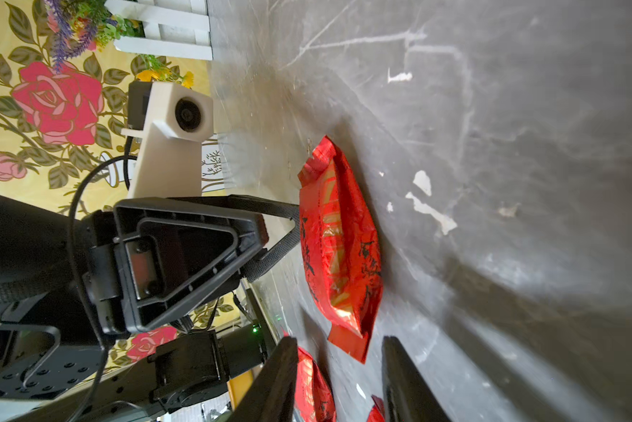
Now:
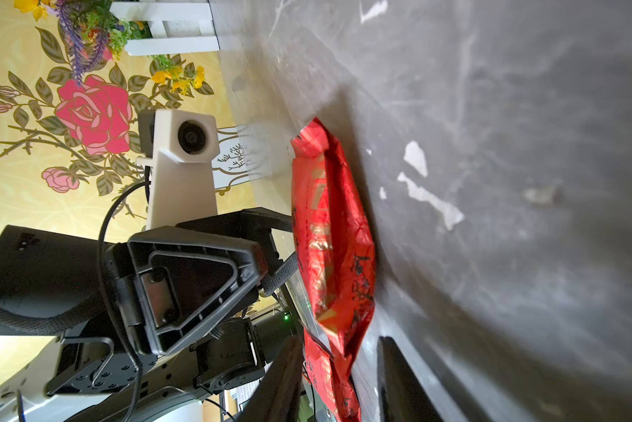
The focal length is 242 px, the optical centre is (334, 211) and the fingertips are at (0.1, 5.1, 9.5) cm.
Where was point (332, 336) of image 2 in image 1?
[344, 317]
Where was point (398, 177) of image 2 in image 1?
[406, 195]
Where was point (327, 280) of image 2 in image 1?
[340, 263]
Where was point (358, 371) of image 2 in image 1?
[338, 371]
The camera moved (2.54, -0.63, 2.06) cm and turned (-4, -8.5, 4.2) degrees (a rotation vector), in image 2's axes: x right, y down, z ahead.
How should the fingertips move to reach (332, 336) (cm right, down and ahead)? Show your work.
Same point in image 1: (344, 317)
Lens distortion: small
Corrected for the turn = (344, 317) rotated by (4, 8.5, -4.2) degrees = (387, 297)
Disparity in x = 387 − 332 = 55 px
Pixels from centre = 387 − 334 = 53 px
Depth = (focal length × move right − pixels from centre × move ahead) / disparity = (242 × 2.54 − 53 × 2.06) / 55 = (614.68 − 109.18) / 55 = 505.5 / 55 = 9.2 cm
Right of the camera ≈ -0.1 cm
Down from the camera ≈ 4.4 cm
Offset = (right, down, depth) − fingertips = (-0.1, 4.4, 9.2) − (0.1, 5.1, 9.5) = (-0.2, -0.7, -0.3) cm
Between the fingers? yes
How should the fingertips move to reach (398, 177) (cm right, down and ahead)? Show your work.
Same point in image 1: (406, 195)
Lens distortion: small
Corrected for the turn = (406, 195) rotated by (4, 8.5, -4.2) degrees = (446, 170)
Disparity in x = 446 − 398 = 48 px
Pixels from centre = 446 − 334 = 112 px
Depth = (focal length × move right − pixels from centre × move ahead) / disparity = (242 × 2.54 − 112 × 2.06) / 48 = (614.68 − 230.72) / 48 = 383.96 / 48 = 8.0 cm
Right of the camera = (x − centre x) × depth / focal length = (398 − 334) × 8.0 / 242 = 2.1 cm
Down from the camera = (y − centre y) × depth / focal length = (177 − 211) × 8.0 / 242 = -1.1 cm
Offset = (right, down, depth) − fingertips = (2.1, -1.1, 8.0) − (0.1, 5.1, 9.5) = (2.0, -6.2, -1.5) cm
Between the fingers? no
